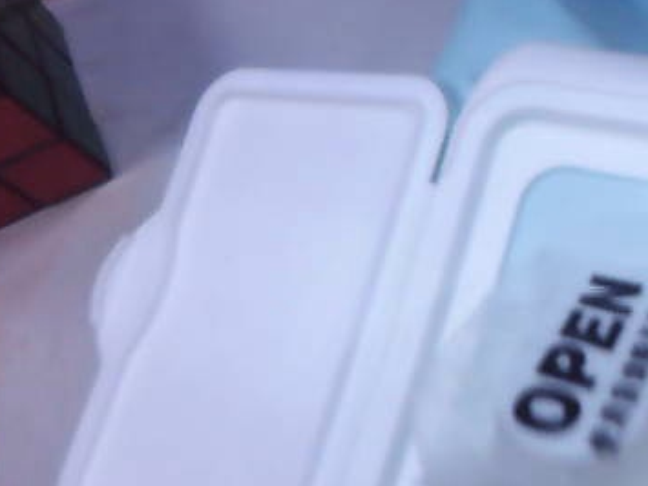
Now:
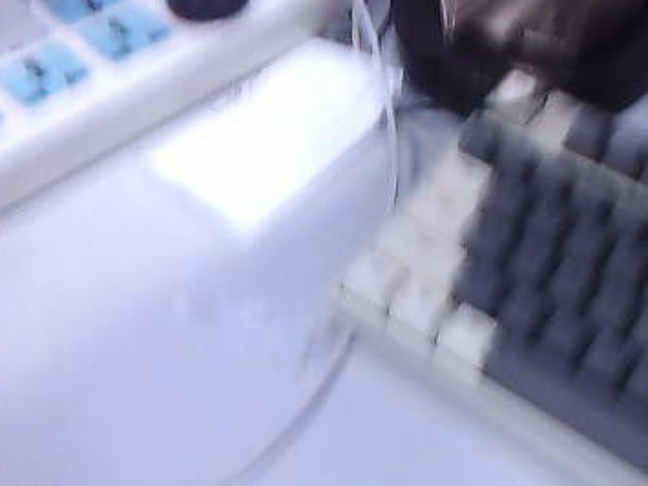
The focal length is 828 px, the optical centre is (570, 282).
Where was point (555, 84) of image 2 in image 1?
out of view
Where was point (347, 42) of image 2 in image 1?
out of view
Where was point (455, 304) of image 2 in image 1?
out of view
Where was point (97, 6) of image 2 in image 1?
out of view
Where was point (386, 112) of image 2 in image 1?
out of view
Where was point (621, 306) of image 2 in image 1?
out of view
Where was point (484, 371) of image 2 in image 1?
out of view
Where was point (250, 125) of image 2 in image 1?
out of view
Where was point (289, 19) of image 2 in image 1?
out of view
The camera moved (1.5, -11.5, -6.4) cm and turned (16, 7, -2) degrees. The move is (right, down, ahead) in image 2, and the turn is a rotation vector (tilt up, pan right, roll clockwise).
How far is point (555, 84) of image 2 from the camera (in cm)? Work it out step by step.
In image 1: out of view, so can't triangulate
Depth: about 38.3 cm
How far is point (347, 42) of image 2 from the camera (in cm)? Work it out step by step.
In image 1: out of view, so can't triangulate
Depth: about 44.7 cm
